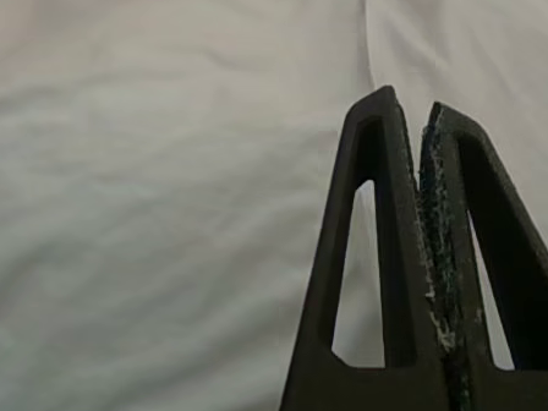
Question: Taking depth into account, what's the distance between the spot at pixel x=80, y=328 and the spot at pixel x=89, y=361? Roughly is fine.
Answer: 24 mm

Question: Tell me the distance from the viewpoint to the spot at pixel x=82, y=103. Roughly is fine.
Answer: 588 mm

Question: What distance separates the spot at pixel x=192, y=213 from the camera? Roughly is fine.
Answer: 541 mm

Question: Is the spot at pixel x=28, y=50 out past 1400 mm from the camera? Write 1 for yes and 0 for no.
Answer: 0

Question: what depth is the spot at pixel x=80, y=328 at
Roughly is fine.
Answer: 557 mm

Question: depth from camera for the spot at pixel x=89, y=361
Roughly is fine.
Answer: 559 mm

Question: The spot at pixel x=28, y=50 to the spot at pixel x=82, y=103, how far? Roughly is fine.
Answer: 101 mm

